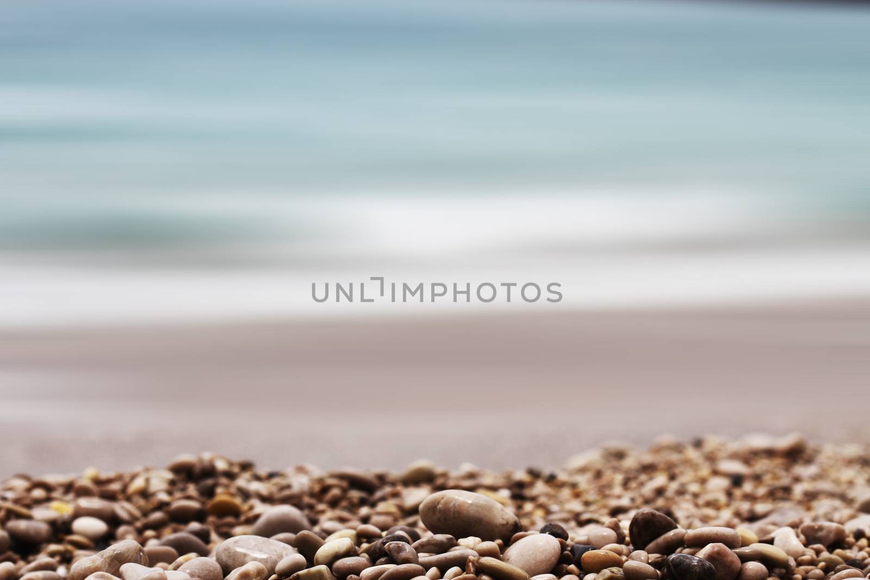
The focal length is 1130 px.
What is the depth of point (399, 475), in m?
0.746
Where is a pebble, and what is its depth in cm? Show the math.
Pixel: (468, 516)
Opposite edges: (420, 507), (521, 526)
Size in the image = √((521 - 420)² + (526 - 507)²) = 103 px
Actual size ≈ 5.3 cm
Distance = focal length · actual size / size in the image = 1130 · 5.3 / 103 = 58.1 cm
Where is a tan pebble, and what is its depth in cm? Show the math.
Pixel: (713, 536)
Opposite edges: (684, 537), (739, 536)
Size in the image = √((739 - 684)² + (537 - 536)²) = 55 px
Actual size ≈ 2.8 cm
Distance = focal length · actual size / size in the image = 1130 · 2.8 / 55 = 57.5 cm
